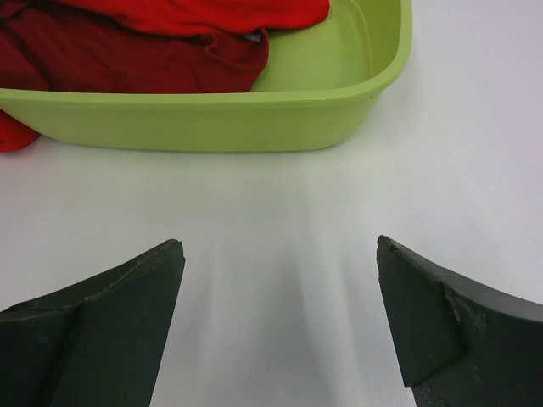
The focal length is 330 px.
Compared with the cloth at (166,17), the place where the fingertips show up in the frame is lower.
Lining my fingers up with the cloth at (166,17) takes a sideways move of 106 millimetres to the left.
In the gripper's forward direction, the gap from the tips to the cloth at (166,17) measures 251 millimetres.
